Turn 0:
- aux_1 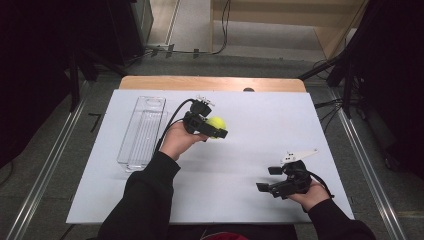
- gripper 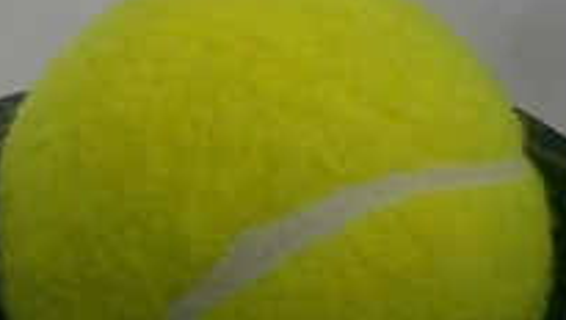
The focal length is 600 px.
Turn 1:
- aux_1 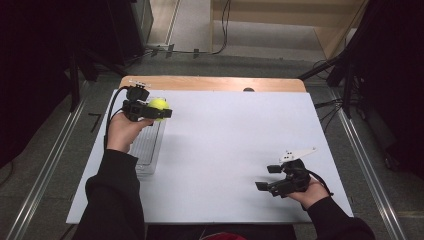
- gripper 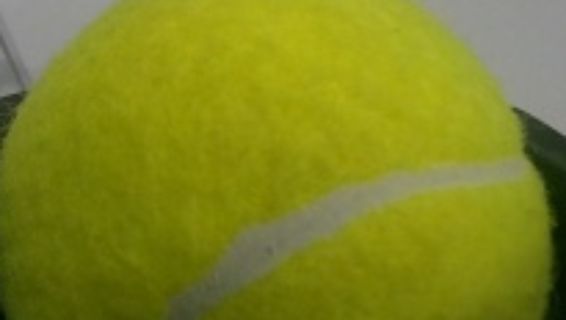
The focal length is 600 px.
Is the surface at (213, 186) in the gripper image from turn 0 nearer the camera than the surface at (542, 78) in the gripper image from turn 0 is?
yep
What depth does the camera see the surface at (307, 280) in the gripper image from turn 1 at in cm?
4.7
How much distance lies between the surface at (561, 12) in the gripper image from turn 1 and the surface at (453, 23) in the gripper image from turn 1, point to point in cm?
7.2
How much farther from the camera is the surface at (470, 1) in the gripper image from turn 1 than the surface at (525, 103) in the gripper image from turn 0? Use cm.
5.4
